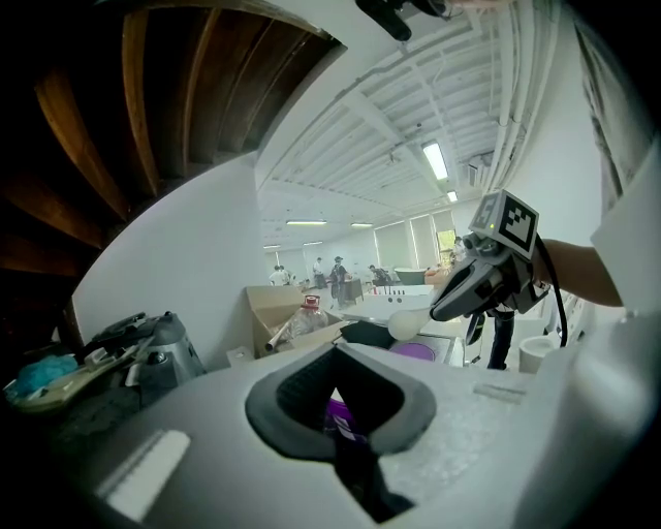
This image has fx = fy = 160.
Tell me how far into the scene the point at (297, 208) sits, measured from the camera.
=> 3.47 m
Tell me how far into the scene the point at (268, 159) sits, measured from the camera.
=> 1.36 m
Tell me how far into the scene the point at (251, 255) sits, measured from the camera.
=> 1.36 m
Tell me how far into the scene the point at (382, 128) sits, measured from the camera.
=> 1.18 m
